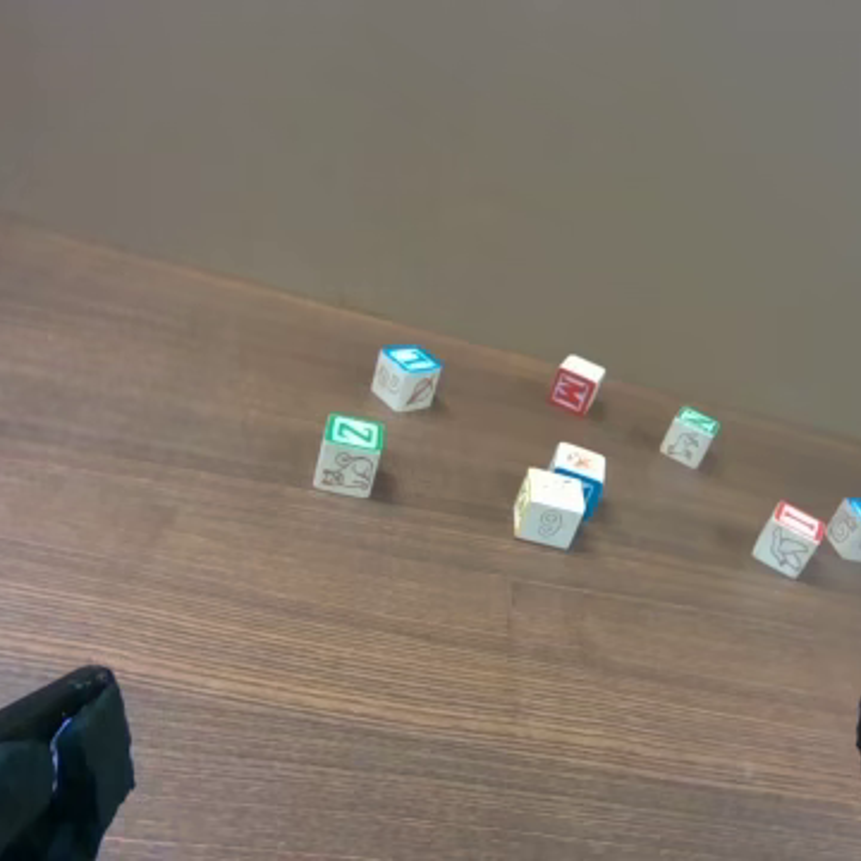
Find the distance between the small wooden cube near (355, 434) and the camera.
40.0cm.
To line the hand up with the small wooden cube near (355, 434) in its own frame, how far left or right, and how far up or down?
7.9cm left / 10.5cm down.
